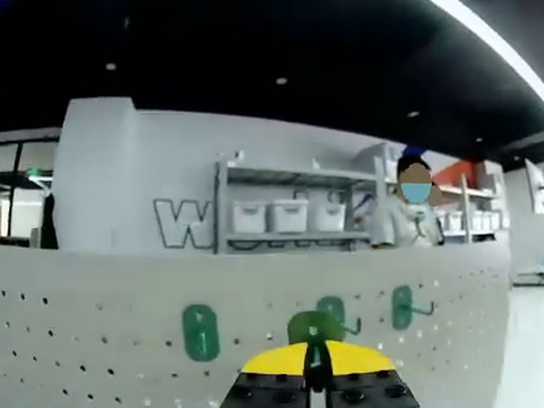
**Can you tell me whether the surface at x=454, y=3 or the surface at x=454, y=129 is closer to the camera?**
the surface at x=454, y=3

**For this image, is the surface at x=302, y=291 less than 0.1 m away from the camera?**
no

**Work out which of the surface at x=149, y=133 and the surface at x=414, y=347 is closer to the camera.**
the surface at x=414, y=347

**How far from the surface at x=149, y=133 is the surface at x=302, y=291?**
2.85 m

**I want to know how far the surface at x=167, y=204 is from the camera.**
2.59 m

